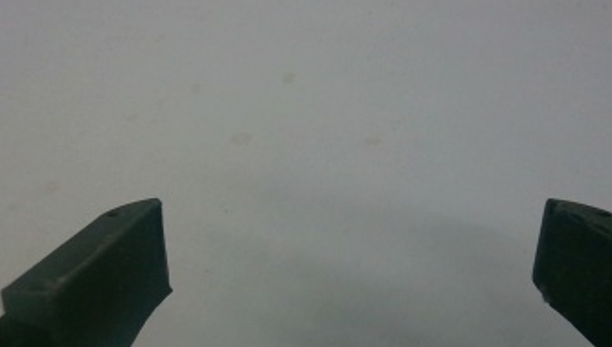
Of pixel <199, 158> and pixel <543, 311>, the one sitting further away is pixel <199, 158>.
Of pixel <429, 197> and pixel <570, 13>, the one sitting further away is pixel <570, 13>.
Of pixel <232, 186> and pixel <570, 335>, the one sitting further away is pixel <232, 186>.
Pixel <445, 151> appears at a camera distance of 16.8 centimetres.
